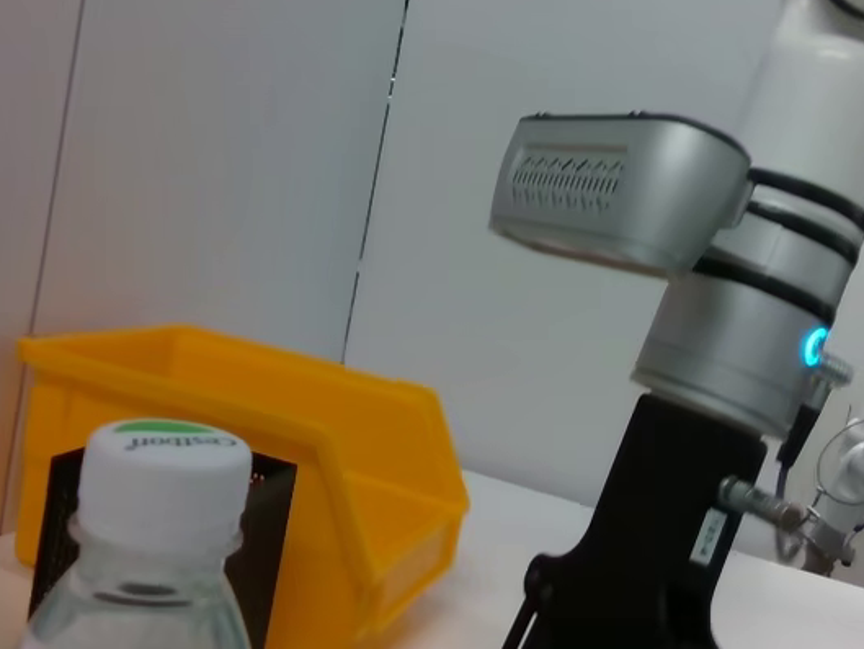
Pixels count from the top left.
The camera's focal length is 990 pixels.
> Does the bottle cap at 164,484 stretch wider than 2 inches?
no
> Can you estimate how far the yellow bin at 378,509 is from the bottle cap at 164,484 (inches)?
The actual distance between the bottle cap at 164,484 and the yellow bin at 378,509 is close to 16.7 inches.
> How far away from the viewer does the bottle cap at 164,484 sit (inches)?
Looking through the camera, the bottle cap at 164,484 is about 7.2 inches away.
